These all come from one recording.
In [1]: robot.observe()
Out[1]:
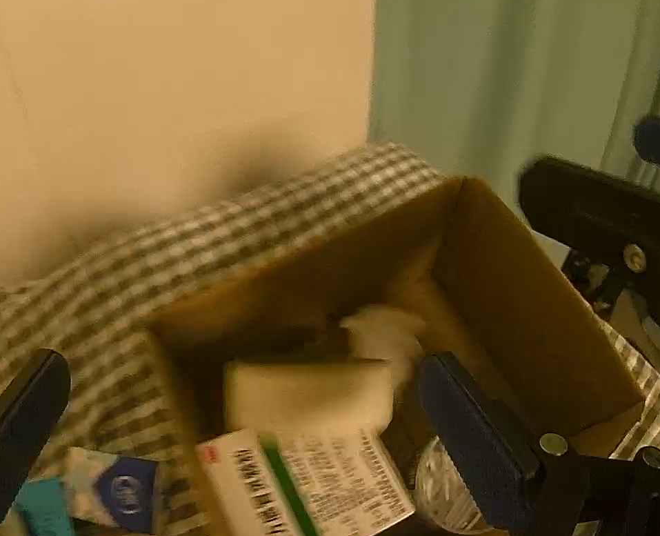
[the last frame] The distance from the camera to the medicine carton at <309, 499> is 162 millimetres.
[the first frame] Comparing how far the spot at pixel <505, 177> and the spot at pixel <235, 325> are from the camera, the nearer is the spot at pixel <235, 325>.
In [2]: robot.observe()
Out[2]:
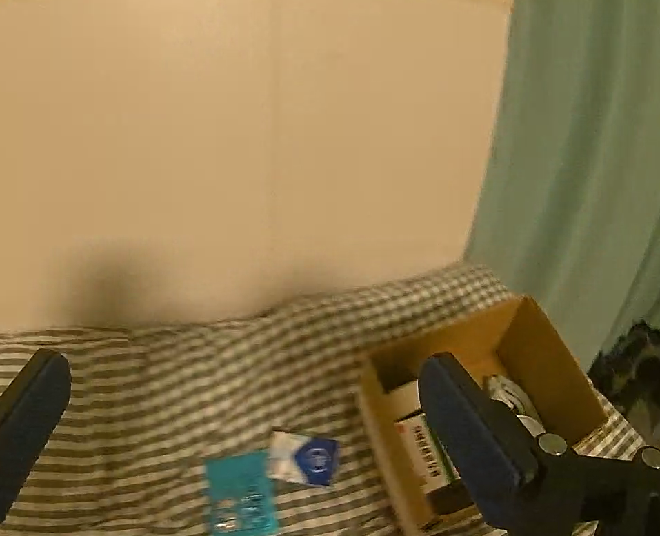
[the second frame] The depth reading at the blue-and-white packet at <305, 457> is 409 millimetres.
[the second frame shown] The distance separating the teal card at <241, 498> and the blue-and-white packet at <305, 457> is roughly 79 millimetres.
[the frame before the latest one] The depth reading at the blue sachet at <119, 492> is 214 millimetres.
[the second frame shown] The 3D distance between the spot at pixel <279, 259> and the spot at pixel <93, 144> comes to 269 millimetres.
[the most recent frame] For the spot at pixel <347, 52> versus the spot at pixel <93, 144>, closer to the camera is the spot at pixel <93, 144>.
